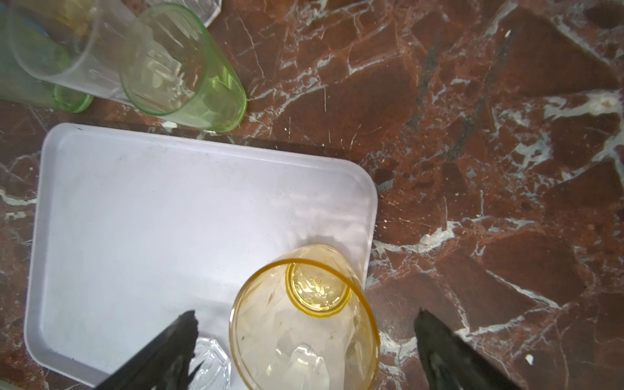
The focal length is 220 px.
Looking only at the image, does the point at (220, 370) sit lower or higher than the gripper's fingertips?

lower

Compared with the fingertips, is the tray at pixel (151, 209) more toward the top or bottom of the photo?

top

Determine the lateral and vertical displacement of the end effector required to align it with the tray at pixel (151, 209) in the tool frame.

left: 17.2 cm / down: 3.3 cm

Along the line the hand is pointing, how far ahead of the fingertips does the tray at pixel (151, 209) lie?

around 14.9 cm

